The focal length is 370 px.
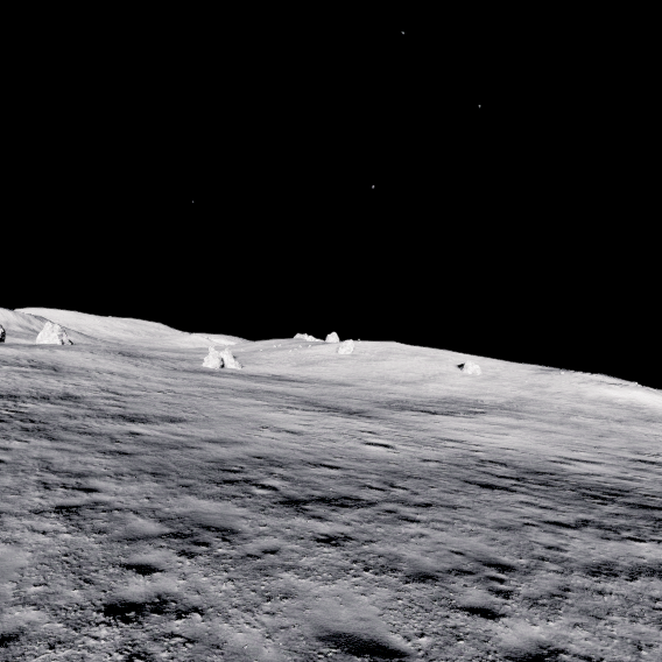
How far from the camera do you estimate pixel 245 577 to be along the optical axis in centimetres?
630

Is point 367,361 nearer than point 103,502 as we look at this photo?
No

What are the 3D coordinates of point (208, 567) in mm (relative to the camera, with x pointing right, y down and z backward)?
(-2207, 4264, -6476)

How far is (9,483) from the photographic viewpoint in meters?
9.00

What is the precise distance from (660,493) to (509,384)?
48599 millimetres

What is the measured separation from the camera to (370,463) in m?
15.1

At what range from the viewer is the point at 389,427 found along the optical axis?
956 inches

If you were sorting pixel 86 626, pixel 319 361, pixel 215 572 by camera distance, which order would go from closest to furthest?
pixel 86 626, pixel 215 572, pixel 319 361

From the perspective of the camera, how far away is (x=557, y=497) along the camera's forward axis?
13399mm

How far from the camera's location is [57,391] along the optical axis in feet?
77.0

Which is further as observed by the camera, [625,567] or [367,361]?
[367,361]

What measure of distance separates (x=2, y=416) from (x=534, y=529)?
66.9ft

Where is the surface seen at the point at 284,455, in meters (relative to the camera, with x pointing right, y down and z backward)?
(-1.87, 5.08, -14.78)

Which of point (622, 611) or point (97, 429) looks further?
point (97, 429)

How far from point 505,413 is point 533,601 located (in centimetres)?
3551

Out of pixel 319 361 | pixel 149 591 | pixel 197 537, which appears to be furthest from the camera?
pixel 319 361

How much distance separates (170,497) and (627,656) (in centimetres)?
940

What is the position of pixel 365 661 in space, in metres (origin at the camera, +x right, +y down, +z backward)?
(0.45, 4.40, -4.78)

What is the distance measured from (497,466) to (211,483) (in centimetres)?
1300

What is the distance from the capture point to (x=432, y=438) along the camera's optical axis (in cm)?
2210

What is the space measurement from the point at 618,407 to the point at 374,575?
6006 cm

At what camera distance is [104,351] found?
5690 centimetres

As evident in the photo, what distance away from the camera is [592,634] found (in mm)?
5915
